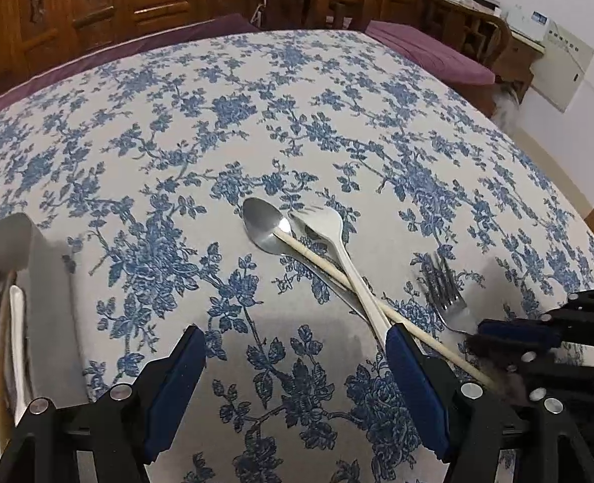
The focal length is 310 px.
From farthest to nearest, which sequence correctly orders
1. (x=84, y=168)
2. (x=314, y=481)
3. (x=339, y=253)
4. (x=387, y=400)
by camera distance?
(x=84, y=168)
(x=339, y=253)
(x=387, y=400)
(x=314, y=481)

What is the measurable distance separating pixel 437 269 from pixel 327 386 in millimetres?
117

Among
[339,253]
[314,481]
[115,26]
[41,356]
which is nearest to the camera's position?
[41,356]

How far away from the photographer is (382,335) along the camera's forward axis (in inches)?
6.78

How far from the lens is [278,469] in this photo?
0.127m

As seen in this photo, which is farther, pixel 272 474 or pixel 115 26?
pixel 115 26

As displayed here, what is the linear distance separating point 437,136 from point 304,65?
21.9cm

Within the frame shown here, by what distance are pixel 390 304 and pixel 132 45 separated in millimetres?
1045

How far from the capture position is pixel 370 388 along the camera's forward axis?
157 millimetres

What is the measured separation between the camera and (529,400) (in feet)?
0.335

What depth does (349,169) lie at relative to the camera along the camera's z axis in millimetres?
263

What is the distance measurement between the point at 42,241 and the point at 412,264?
9.86 inches

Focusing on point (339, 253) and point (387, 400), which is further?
point (339, 253)

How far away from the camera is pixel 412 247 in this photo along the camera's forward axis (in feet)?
0.718

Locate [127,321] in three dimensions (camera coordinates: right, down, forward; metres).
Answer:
(-0.104, 0.049, 0.165)

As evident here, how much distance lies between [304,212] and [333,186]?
5.1 centimetres

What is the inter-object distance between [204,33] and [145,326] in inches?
37.76

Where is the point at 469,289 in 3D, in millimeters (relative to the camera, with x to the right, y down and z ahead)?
(128, 35, 201)

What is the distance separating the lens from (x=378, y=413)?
0.487 feet

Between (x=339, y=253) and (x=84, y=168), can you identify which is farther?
(x=84, y=168)

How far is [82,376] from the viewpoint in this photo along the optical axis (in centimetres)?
13.8

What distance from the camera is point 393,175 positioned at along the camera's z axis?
266 mm

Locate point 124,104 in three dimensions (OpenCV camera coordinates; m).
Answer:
(-0.213, -0.171, 0.312)
